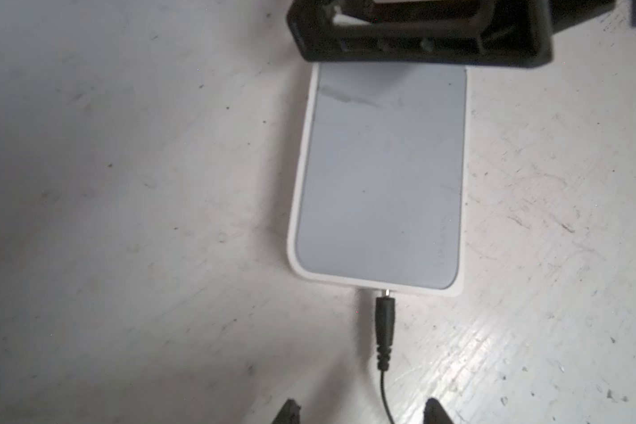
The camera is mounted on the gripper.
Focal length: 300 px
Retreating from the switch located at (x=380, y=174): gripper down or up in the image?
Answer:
Down.
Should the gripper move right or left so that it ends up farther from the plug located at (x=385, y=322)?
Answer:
Left.
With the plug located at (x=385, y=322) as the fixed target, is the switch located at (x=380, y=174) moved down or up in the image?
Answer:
Down.
